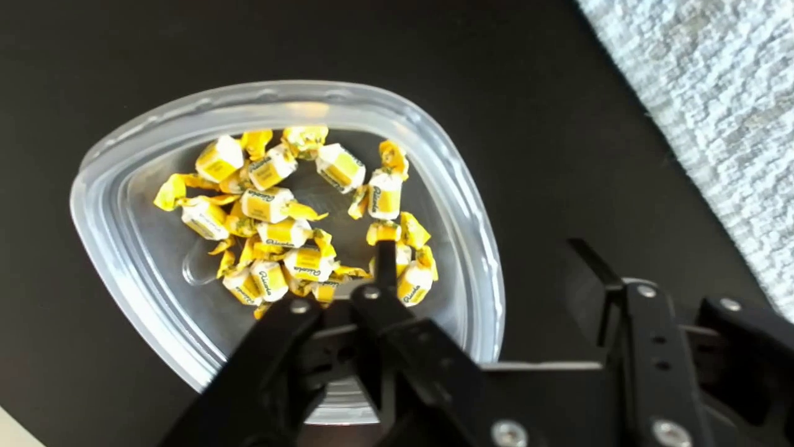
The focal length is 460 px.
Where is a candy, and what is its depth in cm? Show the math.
Position in the image: (340, 168)
Edges: (317, 149), (360, 185)
Apparent size = √((360 − 317)² + (185 − 149)²) = 56 px
Physical size ≈ 2.5 cm
Distance from the camera = focal length × physical size ÷ apparent size = 460 × 2.5 ÷ 56 = 20.5 cm
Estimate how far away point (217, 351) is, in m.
0.246
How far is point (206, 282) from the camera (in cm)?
25.1
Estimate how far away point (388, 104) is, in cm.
15.0
